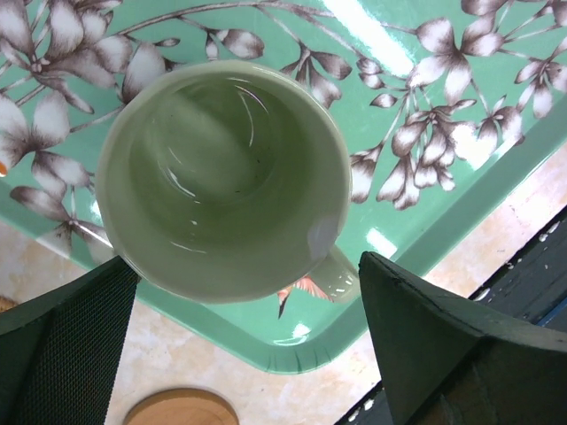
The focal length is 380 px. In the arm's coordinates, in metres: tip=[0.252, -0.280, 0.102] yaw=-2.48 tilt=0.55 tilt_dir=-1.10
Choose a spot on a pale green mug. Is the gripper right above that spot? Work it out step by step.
Pale green mug: pixel (221, 177)
Spot straight below the gripper: (245, 251)
Gap right in the picture ≈ -0.008 m
Gap up in the picture ≈ 0.023 m
Picture right, in the arm's axes = (cos(yaw), sin(yaw)) = (cos(-2.48), sin(-2.48)) = (-0.789, -0.614)
Picture up, in the arm's axes = (-sin(yaw), cos(yaw)) = (0.614, -0.789)
Move = gap right * picture right + gap up * picture up = -0.008 * (-0.789, -0.614) + 0.023 * (0.614, -0.789) = (0.020, -0.013) m
Target = tip + move = (0.252, -0.280) + (0.020, -0.013) = (0.272, -0.293) m
Length of the move = sqrt(0.020^2 + (-0.013)^2) = 0.024 m
Lined up (within 0.02 m)? 0.024 >= 0.02, so no
